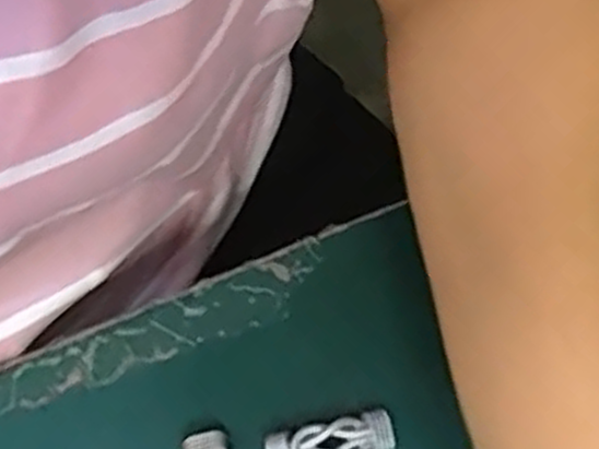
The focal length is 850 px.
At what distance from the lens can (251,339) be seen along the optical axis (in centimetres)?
33.4

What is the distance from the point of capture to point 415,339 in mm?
330

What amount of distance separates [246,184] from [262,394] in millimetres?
171

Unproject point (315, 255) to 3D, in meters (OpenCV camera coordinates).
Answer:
(0.007, 0.012, 0.343)

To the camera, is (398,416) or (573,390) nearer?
(573,390)

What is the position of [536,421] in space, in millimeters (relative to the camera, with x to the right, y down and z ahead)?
(61, 50, 221)

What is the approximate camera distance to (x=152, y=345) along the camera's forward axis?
33.3 cm

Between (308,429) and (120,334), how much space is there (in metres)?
0.080

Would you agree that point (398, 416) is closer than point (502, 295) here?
No

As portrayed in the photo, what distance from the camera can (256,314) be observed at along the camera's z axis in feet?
1.107

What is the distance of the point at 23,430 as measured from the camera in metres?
0.323

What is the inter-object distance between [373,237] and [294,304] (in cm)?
4.1

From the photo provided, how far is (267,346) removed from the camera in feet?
1.091

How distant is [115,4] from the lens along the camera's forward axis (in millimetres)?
195

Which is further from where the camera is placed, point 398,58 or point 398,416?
point 398,416

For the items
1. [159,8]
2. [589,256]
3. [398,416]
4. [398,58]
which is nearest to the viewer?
[159,8]

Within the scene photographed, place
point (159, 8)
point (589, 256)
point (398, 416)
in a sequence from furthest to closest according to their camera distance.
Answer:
point (398, 416), point (589, 256), point (159, 8)

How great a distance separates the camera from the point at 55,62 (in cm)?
20.3

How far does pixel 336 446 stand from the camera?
12.47 inches

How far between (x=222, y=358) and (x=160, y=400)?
0.027 meters

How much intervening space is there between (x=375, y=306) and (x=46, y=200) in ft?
0.465

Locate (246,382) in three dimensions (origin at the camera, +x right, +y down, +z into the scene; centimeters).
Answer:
(-1.9, 5.9, 32.7)

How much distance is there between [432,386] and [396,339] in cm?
2.2
